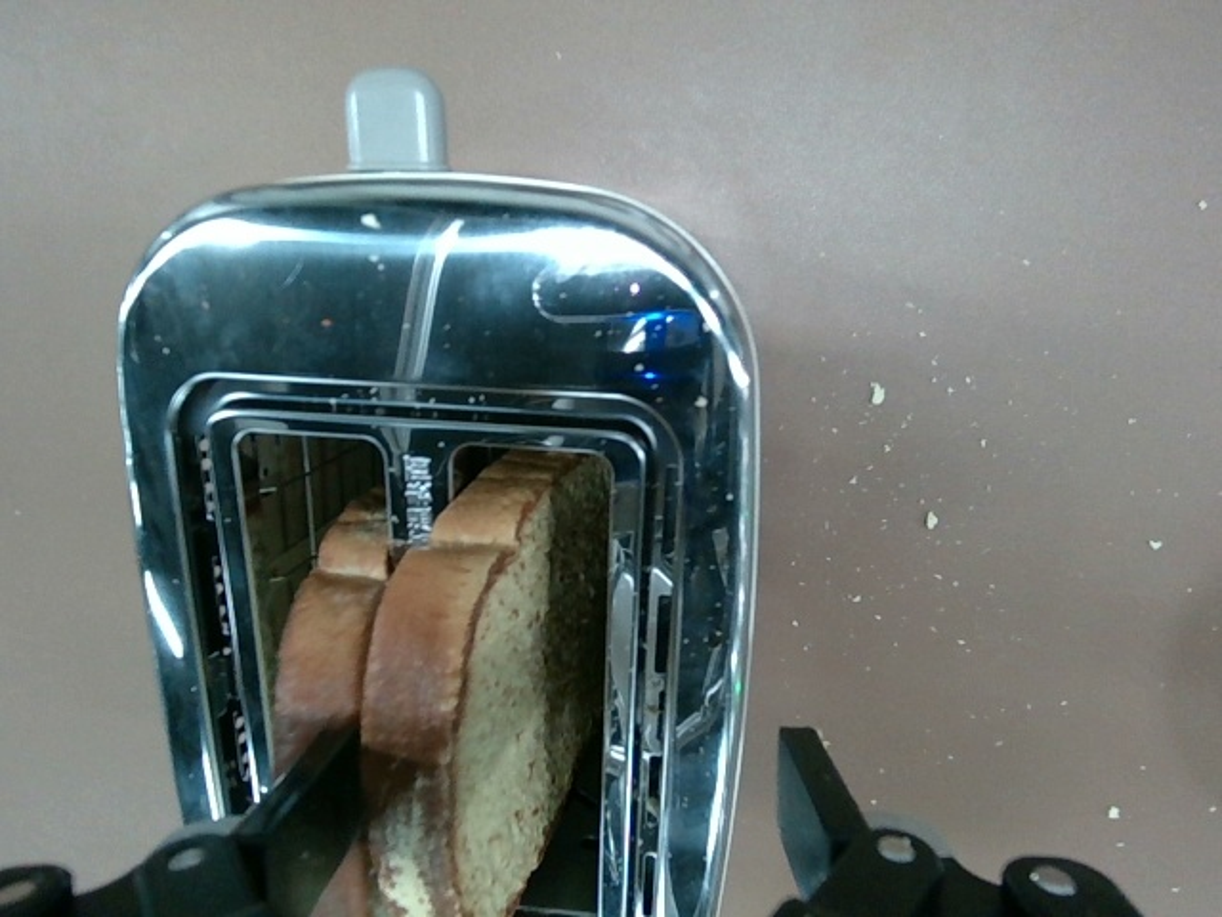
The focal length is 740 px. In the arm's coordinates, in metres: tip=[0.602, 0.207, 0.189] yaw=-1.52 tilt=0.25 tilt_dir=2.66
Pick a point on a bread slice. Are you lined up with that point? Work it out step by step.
Bread slice: pixel (482, 707)
Where the gripper would land: (609, 610)
Error right in the image ≈ -0.015 m
Error up in the image ≈ 0.018 m (measured parallel to the ground, though from here the point appears below the landing spot)
Image right, in the arm's axes = (cos(yaw), sin(yaw)) = (cos(-1.52), sin(-1.52)) = (0.051, -0.999)
Image up, in the arm's axes = (-sin(yaw), cos(yaw)) = (0.999, 0.051)
Move = error right * image right + error up * image up = -0.015 * (0.051, -0.999) + 0.018 * (0.999, 0.051) = (0.017, 0.016) m
New position = tip + move = (0.602, 0.207) + (0.017, 0.016) = (0.619, 0.223) m
Distance to move = sqrt(0.017^2 + 0.016^2) = 0.023 m
Lined up (within 0.02 m)? 0.023 >= 0.02, so no
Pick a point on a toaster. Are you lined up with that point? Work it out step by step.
Toaster: pixel (401, 319)
Where the gripper would land: (609, 610)
Error right in the image ≈ -0.035 m
Error up in the image ≈ 0.093 m
Image right, in the arm's axes = (cos(yaw), sin(yaw)) = (cos(-1.52), sin(-1.52)) = (0.051, -0.999)
Image up, in the arm's axes = (-sin(yaw), cos(yaw)) = (0.999, 0.051)
Move = error right * image right + error up * image up = -0.035 * (0.051, -0.999) + 0.093 * (0.999, 0.051) = (0.091, 0.040) m
New position = tip + move = (0.602, 0.207) + (0.091, 0.040) = (0.693, 0.247) m
Distance to move = sqrt(0.091^2 + 0.040^2) = 0.099 m
Lined up (within 0.02 m)? 0.099 >= 0.02, so no
